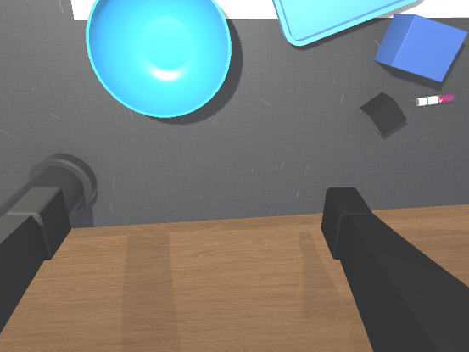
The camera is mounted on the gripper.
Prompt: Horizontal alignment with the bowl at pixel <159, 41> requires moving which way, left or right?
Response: left

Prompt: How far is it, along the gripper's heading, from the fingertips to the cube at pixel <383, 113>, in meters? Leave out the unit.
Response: 0.302

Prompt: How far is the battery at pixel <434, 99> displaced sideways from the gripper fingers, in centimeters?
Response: right by 27.8

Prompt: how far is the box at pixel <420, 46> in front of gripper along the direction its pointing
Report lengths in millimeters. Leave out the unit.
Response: 286

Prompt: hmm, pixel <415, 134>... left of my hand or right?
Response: right

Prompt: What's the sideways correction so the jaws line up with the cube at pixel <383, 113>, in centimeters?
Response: right by 20.4

